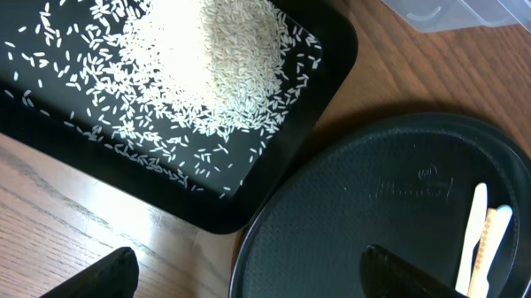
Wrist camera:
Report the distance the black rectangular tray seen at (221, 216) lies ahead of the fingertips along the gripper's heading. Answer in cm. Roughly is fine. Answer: 13
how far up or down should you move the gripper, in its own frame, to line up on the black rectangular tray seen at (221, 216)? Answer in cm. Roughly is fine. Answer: down by 8
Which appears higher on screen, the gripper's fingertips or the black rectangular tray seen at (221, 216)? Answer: the black rectangular tray seen at (221, 216)
